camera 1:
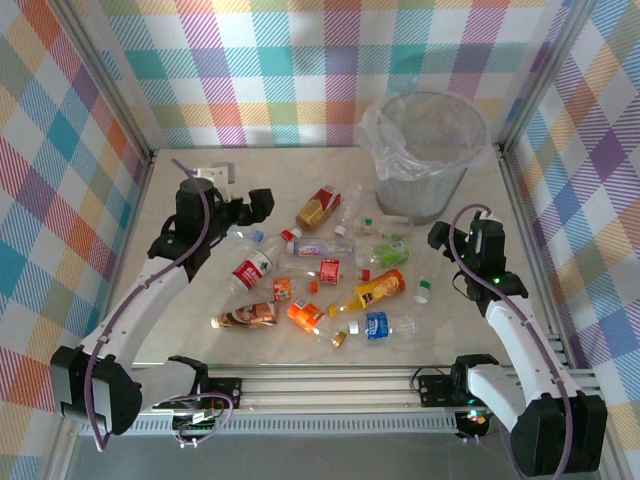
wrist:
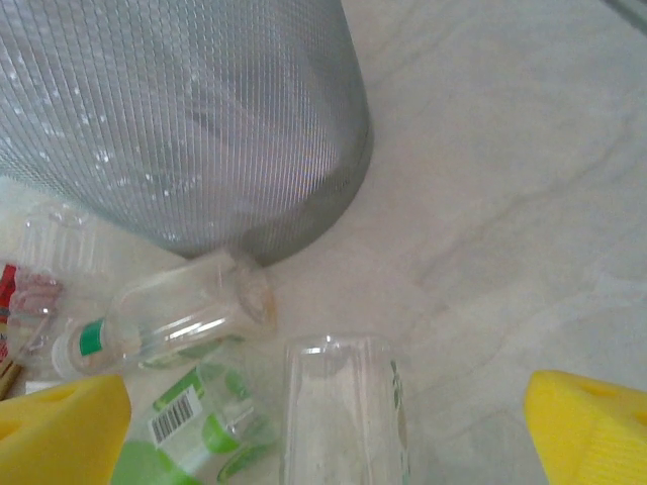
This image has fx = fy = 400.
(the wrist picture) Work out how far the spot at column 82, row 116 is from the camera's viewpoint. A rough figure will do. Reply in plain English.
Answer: Measured from the camera, the spot at column 82, row 116 is 0.16 metres away.
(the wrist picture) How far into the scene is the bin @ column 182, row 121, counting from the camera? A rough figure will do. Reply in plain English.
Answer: Looking through the camera, the bin @ column 182, row 121 is about 0.18 metres away.
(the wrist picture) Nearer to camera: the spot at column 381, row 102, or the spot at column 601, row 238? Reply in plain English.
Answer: Between the spot at column 601, row 238 and the spot at column 381, row 102, the nearer to the camera turns out to be the spot at column 601, row 238.
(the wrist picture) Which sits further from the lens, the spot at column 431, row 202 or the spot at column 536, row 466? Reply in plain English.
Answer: Between the spot at column 536, row 466 and the spot at column 431, row 202, the greater distance from the camera belongs to the spot at column 431, row 202.
